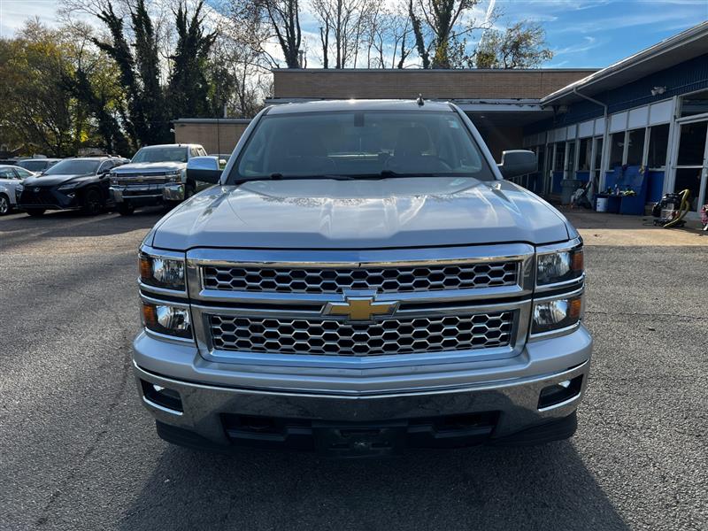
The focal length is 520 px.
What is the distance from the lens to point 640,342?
4375 millimetres

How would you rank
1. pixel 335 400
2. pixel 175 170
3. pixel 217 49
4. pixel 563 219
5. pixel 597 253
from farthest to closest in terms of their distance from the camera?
1. pixel 217 49
2. pixel 175 170
3. pixel 597 253
4. pixel 563 219
5. pixel 335 400

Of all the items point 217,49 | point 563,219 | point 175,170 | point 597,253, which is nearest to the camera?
point 563,219

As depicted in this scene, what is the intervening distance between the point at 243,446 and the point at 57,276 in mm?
6351

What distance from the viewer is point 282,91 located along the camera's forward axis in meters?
24.0

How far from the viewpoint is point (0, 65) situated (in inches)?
1738

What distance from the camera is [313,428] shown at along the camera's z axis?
2.04 metres

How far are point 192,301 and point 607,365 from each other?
10.4 feet

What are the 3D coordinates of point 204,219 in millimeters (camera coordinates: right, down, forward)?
(-659, -205, 2299)

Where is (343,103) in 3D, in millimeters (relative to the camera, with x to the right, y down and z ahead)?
(-78, -1236, 3984)

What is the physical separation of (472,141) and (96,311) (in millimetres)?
4210

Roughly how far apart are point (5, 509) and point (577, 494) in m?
2.61

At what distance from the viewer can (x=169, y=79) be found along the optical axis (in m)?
38.0

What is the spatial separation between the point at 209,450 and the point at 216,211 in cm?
105

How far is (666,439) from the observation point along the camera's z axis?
286 centimetres

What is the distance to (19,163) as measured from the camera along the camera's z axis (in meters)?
21.7

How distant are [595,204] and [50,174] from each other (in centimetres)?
1614

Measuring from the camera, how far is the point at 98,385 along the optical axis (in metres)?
3.63

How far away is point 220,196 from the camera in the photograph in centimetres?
279

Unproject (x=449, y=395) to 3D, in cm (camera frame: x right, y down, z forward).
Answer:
(36, 50, 199)

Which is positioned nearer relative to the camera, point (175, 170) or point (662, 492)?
point (662, 492)

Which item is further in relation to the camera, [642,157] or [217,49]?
[217,49]
